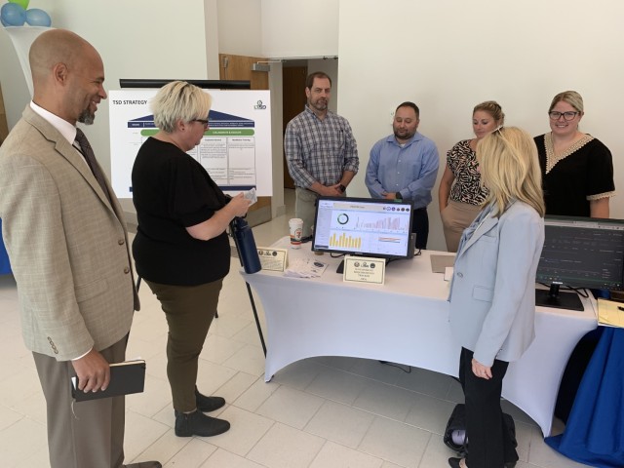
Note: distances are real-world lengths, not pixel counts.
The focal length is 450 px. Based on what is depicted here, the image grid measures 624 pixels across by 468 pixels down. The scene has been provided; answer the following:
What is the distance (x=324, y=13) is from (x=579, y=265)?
12.9ft

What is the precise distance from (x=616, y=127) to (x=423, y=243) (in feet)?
5.06

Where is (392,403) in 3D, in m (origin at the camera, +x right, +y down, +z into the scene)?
(0.41, 0.85, 2.29)

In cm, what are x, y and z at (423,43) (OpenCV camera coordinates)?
(90, -154, 367)

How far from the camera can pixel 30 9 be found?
5055mm

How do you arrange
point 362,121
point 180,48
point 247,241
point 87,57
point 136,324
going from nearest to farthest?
point 87,57, point 247,241, point 136,324, point 362,121, point 180,48

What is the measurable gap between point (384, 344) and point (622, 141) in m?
2.39

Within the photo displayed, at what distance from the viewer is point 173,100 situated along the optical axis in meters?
1.68

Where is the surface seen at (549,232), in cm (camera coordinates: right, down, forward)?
(96, -1, 184)

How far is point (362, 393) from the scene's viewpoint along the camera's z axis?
2361 millimetres

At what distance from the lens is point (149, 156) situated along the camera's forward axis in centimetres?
165

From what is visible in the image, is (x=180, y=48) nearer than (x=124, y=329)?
No

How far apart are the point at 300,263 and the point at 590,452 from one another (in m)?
1.45

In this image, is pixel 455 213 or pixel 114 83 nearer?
pixel 455 213

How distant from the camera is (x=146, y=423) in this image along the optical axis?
2133mm

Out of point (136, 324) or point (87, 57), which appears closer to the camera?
point (87, 57)

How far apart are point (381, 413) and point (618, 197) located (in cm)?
237

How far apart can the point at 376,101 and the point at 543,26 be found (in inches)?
53.2

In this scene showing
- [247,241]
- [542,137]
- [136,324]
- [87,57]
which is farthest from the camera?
[136,324]

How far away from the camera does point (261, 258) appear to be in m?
2.17

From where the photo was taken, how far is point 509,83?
3428 mm

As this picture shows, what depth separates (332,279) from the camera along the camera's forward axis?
6.79ft

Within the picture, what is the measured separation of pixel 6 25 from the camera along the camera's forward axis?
4871 millimetres
